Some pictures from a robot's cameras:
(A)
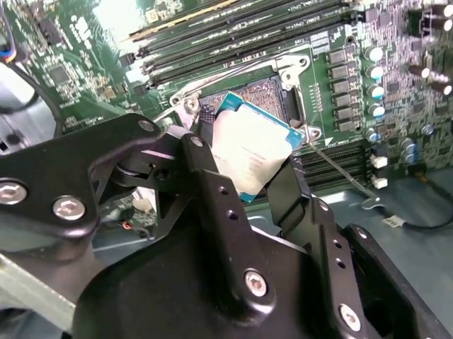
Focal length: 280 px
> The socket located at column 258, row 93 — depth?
approximately 20.1 cm
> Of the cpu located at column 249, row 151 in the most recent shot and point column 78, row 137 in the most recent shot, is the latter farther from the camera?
no
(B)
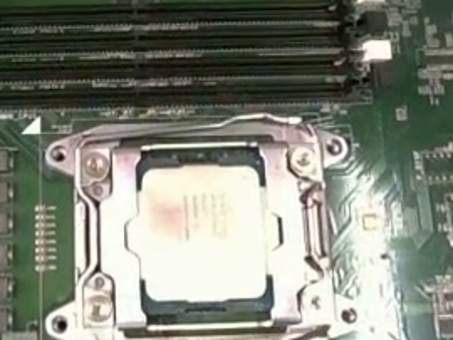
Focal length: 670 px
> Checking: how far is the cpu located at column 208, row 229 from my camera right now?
approximately 21.8 cm
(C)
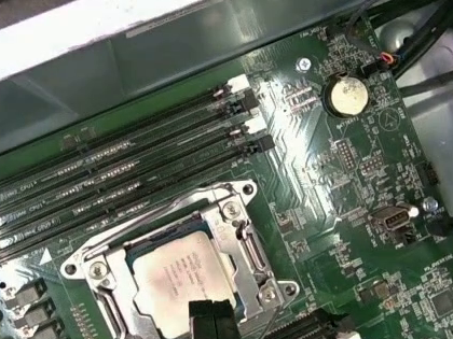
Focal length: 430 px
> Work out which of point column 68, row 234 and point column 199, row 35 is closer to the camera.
point column 199, row 35
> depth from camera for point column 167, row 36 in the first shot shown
approximately 18.3 cm
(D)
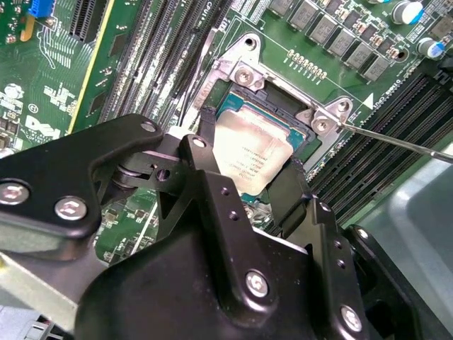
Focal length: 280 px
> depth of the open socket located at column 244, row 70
approximately 12.7 cm
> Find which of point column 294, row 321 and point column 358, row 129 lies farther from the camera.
point column 358, row 129
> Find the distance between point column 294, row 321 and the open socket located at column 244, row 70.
approximately 10.2 cm
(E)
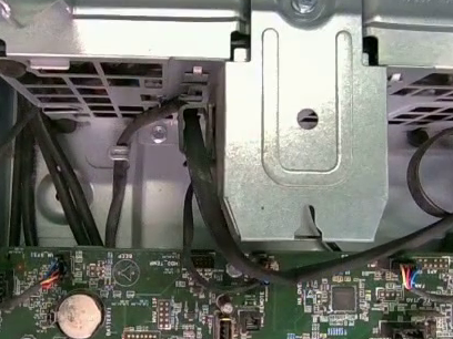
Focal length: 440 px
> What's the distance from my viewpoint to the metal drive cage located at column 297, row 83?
approximately 13.4 cm
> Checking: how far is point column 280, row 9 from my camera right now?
approximately 13.5 cm
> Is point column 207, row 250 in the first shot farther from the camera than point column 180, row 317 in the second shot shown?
no
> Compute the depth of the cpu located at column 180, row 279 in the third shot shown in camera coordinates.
approximately 20.3 cm
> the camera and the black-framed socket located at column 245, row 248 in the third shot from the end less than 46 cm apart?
yes
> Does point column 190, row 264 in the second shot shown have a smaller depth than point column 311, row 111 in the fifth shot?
no
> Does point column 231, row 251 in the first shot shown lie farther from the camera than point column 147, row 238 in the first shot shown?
no
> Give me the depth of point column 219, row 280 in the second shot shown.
approximately 21.6 cm
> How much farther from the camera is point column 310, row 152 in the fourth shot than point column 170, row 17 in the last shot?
2.4 cm
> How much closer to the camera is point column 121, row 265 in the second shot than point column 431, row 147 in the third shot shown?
4.0 cm
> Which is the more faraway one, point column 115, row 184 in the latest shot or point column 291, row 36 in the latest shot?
point column 115, row 184 in the latest shot
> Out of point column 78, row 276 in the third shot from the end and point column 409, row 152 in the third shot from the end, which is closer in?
point column 78, row 276 in the third shot from the end
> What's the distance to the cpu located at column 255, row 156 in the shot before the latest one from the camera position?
approximately 14.7 cm
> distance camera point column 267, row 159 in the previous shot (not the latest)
approximately 14.8 cm
